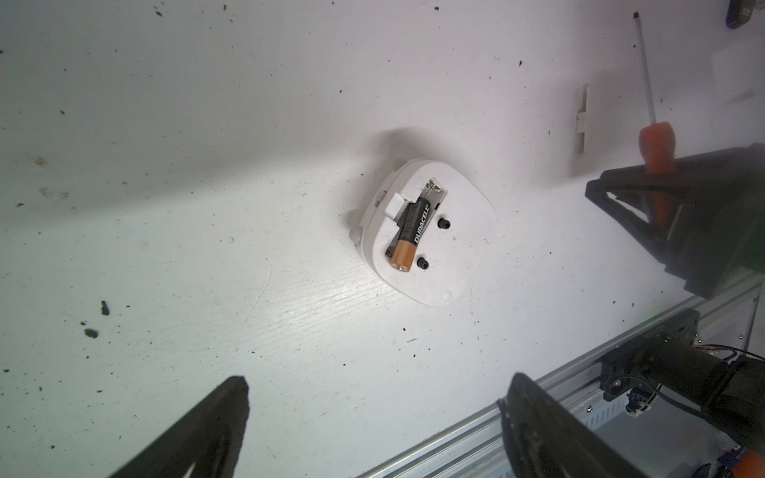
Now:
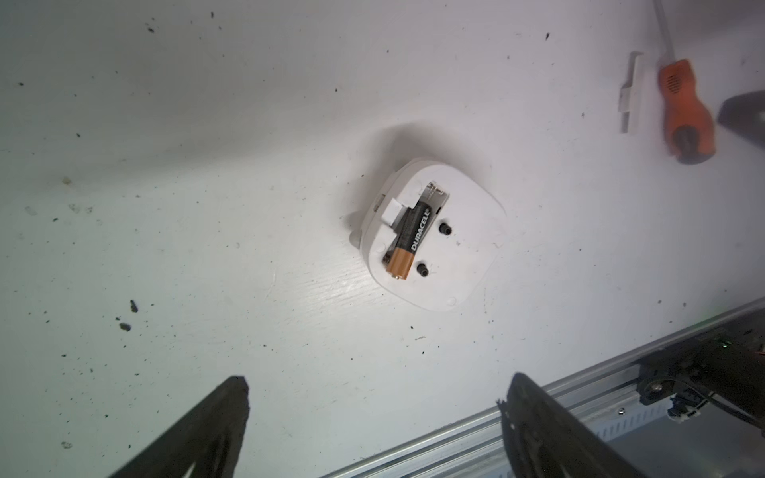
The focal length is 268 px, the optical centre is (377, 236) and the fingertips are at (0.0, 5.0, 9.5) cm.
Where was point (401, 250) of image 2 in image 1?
[405, 242]
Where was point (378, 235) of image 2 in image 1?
[382, 227]
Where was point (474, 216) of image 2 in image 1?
[468, 213]
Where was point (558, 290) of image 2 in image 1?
[533, 291]
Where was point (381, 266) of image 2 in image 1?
[384, 259]
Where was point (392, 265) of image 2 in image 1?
[396, 257]
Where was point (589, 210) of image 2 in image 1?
[556, 217]
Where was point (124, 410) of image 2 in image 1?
[77, 438]
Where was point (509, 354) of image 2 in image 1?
[493, 355]
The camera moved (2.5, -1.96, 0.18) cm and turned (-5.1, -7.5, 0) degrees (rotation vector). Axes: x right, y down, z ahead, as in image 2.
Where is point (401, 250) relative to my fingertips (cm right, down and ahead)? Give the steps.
Match in image 1: (405, 242)
Lens distortion: small
With the camera's turn undone = (405, 242) rotated by (5.1, 7.5, 0) degrees = (441, 218)
Parallax in x = 441 − 401 = 40 px
Pixels from centre = 441 − 377 = 64 px
Depth = (focal length × move right − pixels from centre × move ahead) / parallax = (268 × 2.5 − 64 × 0.18) / 40 = (670 − 11.52) / 40 = 658.48 / 40 = 16.5 cm
Right of the camera = (x − centre x) × depth / focal length = (401 − 377) × 16.5 / 268 = 1.5 cm
Down from the camera = (y − centre y) × depth / focal length = (250 − 236) × 16.5 / 268 = 0.9 cm
Offset = (right, down, depth) − fingertips = (1.5, 0.9, 16.5) − (0.0, 5.0, 9.5) = (1.5, -4.1, 7.0) cm
Between the fingers? no
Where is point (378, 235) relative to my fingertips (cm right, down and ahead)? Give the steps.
Match in image 1: (382, 227)
Lens distortion: small
With the camera's turn undone = (382, 227) rotated by (5.1, 7.5, 0) degrees = (418, 203)
Parallax in x = 418 − 378 = 40 px
Pixels from centre = 418 − 377 = 41 px
Depth = (focal length × move right − pixels from centre × move ahead) / parallax = (268 × 2.5 − 41 × 0.18) / 40 = (670 − 7.38) / 40 = 662.62 / 40 = 16.6 cm
Right of the camera = (x − centre x) × depth / focal length = (378 − 377) × 16.6 / 268 = 0.1 cm
Down from the camera = (y − centre y) × depth / focal length = (235 − 236) × 16.6 / 268 = -0.1 cm
Offset = (right, down, depth) − fingertips = (0.1, -0.1, 16.6) − (0.0, 5.0, 9.5) = (0.1, -5.1, 7.1) cm
Between the fingers? no
